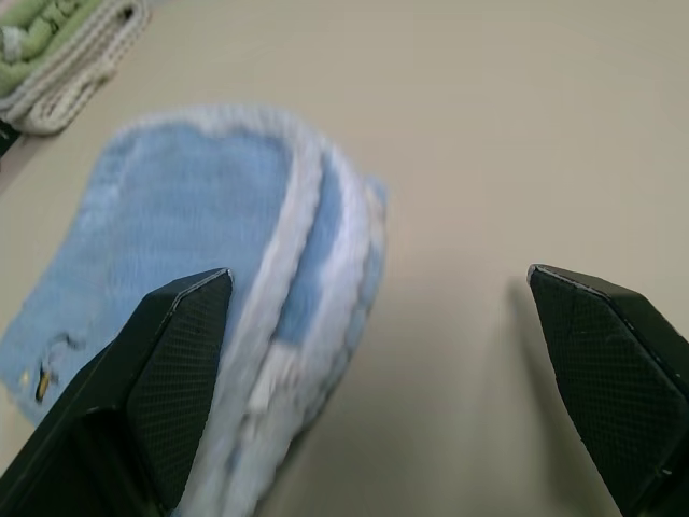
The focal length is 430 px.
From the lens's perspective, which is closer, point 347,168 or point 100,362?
point 100,362

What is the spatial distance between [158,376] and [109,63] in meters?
0.462

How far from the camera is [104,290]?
4.93 inches

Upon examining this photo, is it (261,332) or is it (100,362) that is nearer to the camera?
(100,362)

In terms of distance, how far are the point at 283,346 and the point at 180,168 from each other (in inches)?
3.18

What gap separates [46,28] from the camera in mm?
394

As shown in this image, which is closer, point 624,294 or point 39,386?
point 624,294

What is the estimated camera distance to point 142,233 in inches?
4.94

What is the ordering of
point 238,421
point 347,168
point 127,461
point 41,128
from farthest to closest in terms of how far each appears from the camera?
point 41,128
point 347,168
point 238,421
point 127,461

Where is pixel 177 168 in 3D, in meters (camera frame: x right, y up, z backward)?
(-0.058, 0.032, -0.150)

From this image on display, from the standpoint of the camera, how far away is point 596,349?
7.4 cm

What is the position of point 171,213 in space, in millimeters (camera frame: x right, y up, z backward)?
(-53, 14, -132)

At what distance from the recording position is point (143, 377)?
61 millimetres

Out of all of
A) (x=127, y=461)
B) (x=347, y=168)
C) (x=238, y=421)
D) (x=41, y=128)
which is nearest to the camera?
(x=127, y=461)

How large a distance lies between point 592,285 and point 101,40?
19.57 inches

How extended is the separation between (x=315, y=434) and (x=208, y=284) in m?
0.049

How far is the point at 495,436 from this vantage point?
96mm

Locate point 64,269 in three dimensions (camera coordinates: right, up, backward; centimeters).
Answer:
(-9.8, -0.4, -15.0)

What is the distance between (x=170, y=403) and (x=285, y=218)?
62 mm

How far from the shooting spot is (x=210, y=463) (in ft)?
0.301

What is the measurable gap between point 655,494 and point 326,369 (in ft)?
0.227

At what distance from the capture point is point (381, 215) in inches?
5.21

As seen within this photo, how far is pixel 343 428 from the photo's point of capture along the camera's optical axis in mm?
106
